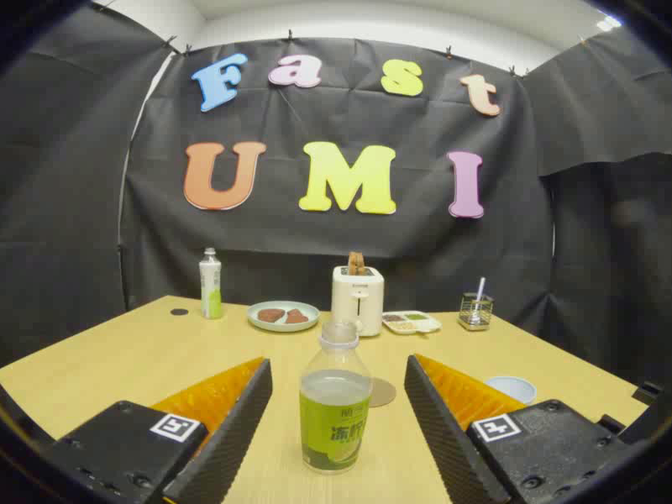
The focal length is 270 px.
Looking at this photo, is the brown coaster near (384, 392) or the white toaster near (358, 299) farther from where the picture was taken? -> The white toaster
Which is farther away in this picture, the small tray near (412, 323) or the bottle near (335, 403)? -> The small tray
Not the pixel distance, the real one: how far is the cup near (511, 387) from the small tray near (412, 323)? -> 17.2 inches
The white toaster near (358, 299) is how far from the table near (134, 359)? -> 20.1 inches
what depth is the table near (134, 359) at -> 14.0 inches
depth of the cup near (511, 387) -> 9.6 inches
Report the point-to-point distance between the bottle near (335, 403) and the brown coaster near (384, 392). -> 10.1 inches
